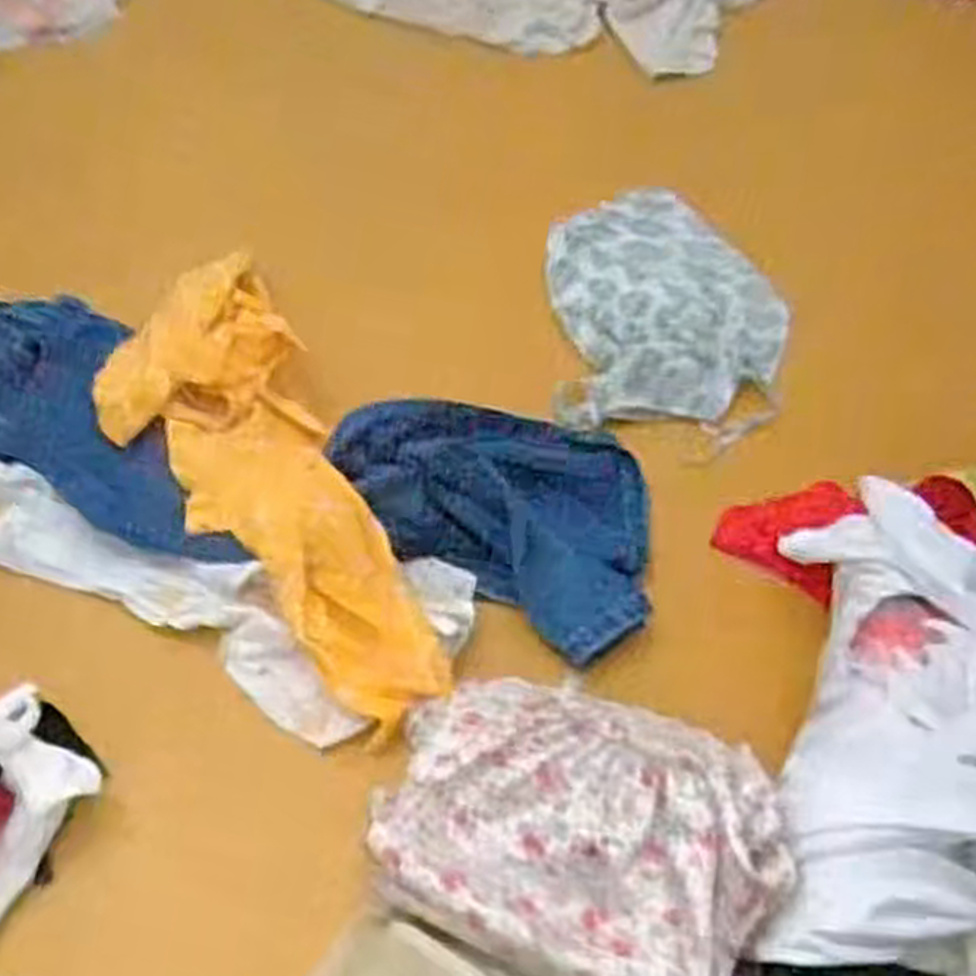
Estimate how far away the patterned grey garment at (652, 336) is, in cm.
117.2
